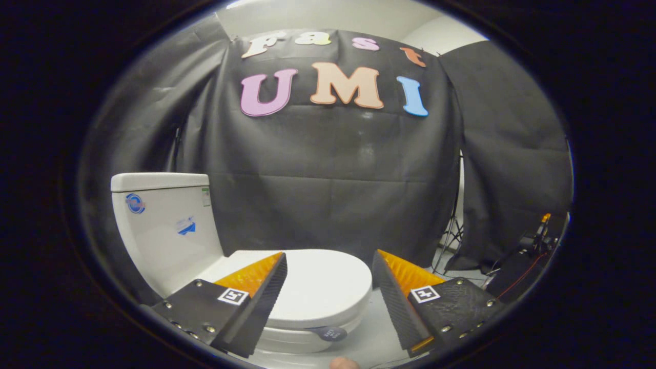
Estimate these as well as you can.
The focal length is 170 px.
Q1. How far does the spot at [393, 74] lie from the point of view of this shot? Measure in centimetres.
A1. 72.0 cm.

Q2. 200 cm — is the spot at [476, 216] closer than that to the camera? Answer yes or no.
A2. Yes.

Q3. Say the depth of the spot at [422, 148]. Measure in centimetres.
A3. 75.6 cm.

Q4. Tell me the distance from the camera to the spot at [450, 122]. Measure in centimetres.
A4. 75.3 cm.

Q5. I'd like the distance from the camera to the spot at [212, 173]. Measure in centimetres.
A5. 70.0 cm.

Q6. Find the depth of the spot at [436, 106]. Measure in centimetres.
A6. 74.2 cm.

